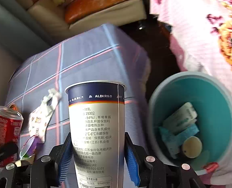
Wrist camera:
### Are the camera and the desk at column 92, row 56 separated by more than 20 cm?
Yes

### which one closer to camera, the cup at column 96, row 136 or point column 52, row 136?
The cup at column 96, row 136

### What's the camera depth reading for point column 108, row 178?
8.1 cm

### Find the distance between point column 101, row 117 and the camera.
8.8 cm

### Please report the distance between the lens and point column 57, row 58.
36.7 cm

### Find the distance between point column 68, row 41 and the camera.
39.4 cm

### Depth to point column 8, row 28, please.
48.9 cm

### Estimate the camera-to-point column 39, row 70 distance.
37.9 cm

